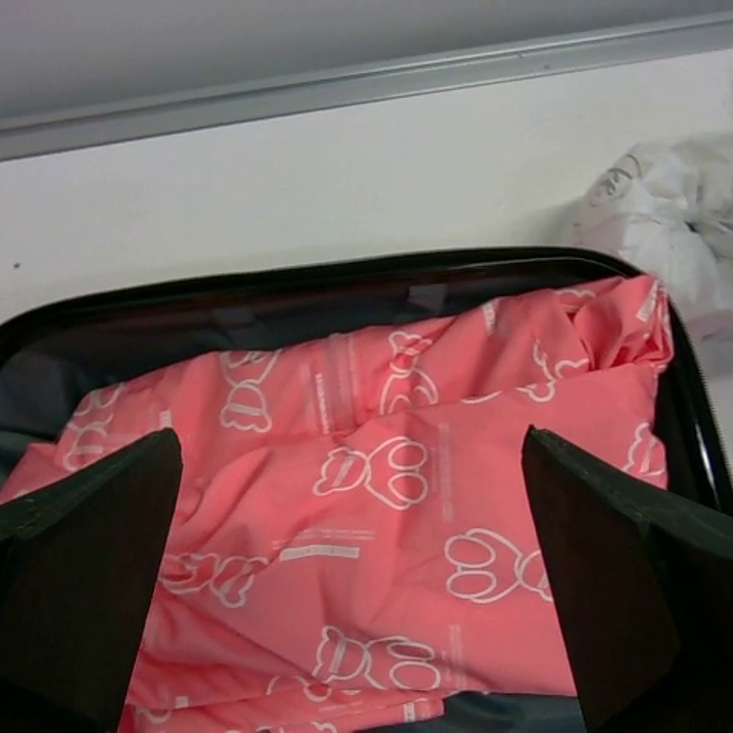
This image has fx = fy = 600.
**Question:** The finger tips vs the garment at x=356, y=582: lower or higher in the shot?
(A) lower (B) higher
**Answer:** (B) higher

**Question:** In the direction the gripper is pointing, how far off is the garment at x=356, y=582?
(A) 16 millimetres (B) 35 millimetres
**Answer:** (B) 35 millimetres

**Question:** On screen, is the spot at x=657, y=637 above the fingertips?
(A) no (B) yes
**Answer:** (A) no

